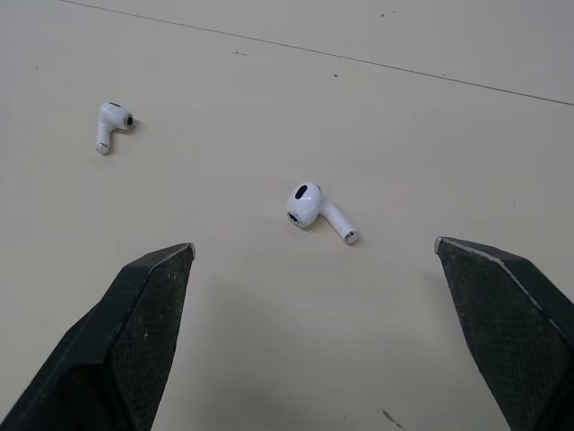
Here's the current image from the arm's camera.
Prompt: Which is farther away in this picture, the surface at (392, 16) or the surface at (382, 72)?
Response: The surface at (392, 16).

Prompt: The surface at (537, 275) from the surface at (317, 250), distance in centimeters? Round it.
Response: About 7 cm.

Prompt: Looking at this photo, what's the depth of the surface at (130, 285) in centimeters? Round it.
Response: About 7 cm.

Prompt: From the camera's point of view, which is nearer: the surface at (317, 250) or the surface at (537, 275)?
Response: The surface at (537, 275).

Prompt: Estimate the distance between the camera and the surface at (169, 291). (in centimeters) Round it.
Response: About 8 cm.

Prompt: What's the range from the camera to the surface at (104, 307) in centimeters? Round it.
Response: About 6 cm.

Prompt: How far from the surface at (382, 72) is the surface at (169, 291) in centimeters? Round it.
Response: About 17 cm.

